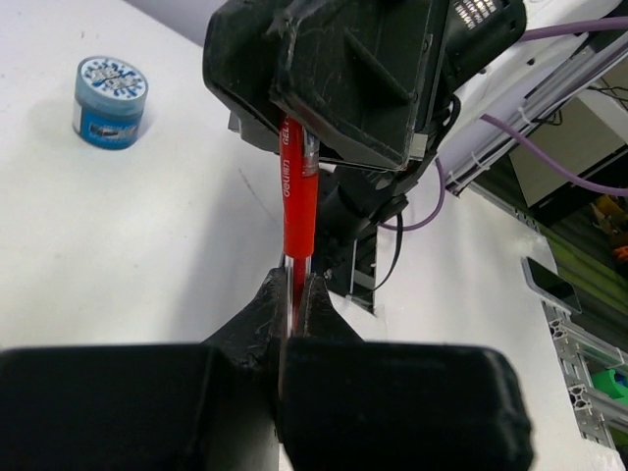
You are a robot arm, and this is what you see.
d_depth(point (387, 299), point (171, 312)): 160 millimeters.
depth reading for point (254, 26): 83 millimeters.
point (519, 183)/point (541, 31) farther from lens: Point (519, 183).
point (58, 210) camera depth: 350 millimeters.
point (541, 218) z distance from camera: 3146 millimeters.
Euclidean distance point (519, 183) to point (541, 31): 3388 millimeters.
